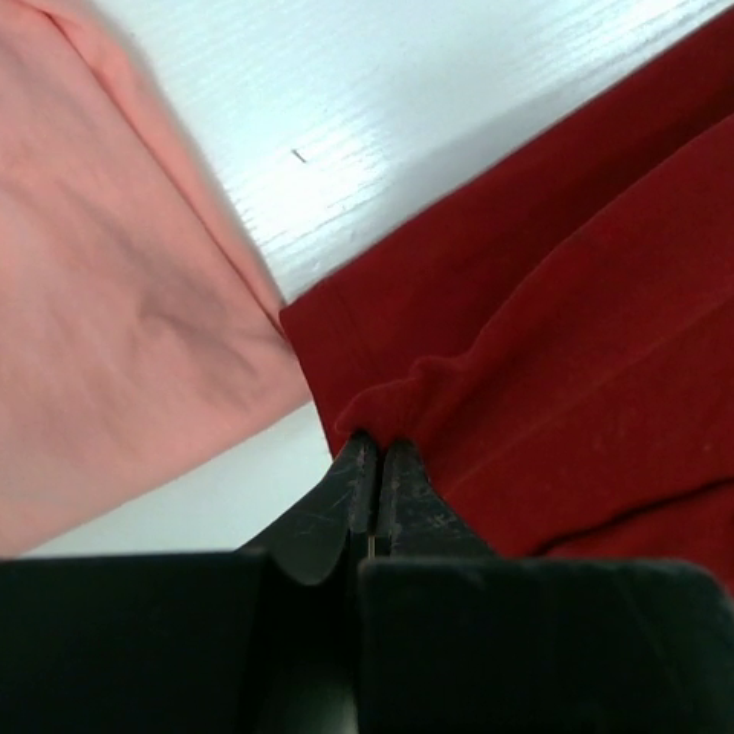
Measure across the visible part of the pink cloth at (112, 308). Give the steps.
Actual size ~ 17.9 cm
Edges: (112, 38), (112, 506)
Size in pixels = 506 - 38 = 468 px
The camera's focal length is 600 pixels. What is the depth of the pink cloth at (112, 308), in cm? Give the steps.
Distance from the camera = focal length * actual size / size in pixels = 600 * 17.9 / 468 = 22.9 cm
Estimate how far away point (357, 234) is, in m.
0.240
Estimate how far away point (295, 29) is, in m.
0.213
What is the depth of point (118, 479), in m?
0.241
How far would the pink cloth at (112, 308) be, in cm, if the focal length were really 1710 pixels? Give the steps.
Distance from the camera = focal length * actual size / size in pixels = 1710 * 17.9 / 468 = 65.4 cm
